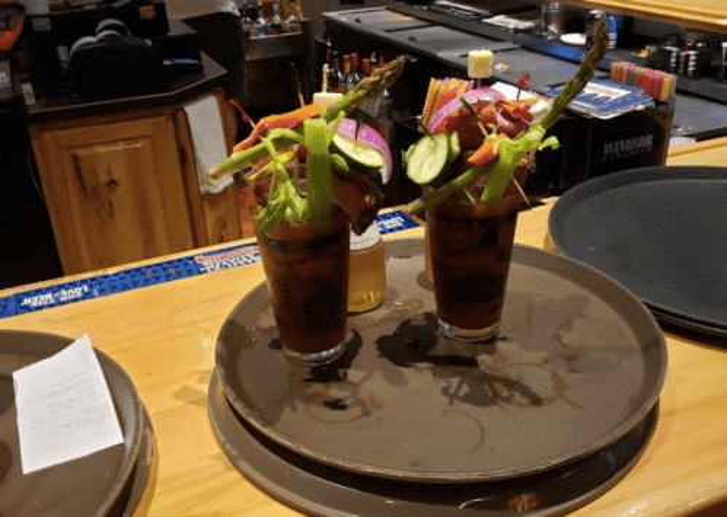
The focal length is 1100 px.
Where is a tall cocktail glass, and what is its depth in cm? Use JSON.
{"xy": [309, 286], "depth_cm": 99.4}
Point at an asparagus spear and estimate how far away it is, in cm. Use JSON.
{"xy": [523, 139], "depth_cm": 93.9}
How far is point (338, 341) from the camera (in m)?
1.043
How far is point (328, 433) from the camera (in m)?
0.937
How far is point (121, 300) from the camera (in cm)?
120.6
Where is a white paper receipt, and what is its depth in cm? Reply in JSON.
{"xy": [64, 408], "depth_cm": 99.5}
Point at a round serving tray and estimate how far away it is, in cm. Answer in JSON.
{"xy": [452, 383], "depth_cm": 99.8}
